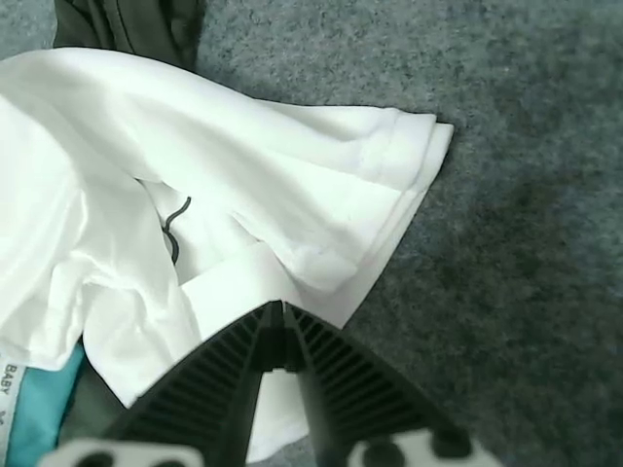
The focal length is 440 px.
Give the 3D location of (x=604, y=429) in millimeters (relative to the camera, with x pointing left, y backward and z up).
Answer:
(-84, -125, -56)

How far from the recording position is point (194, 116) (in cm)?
16.5

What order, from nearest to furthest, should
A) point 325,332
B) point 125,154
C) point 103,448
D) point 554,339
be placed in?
point 103,448 → point 325,332 → point 554,339 → point 125,154

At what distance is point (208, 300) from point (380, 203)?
0.07 meters

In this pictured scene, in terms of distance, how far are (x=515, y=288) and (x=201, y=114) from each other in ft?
0.41

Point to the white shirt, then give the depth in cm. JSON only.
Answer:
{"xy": [243, 165], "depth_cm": 15.8}

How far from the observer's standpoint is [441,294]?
0.15 metres

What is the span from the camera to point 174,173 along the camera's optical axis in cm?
15.8

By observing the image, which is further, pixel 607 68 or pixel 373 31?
pixel 373 31

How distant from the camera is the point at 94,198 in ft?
0.46

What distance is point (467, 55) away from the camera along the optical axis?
0.16 metres

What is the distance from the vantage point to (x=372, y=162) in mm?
142

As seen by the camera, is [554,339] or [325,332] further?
[554,339]

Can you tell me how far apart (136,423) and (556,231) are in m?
0.13

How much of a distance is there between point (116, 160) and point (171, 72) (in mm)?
39

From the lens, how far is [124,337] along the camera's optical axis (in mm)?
141

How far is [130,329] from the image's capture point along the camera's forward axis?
0.463ft

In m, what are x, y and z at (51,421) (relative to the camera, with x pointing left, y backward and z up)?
(0.104, -0.177, -0.076)
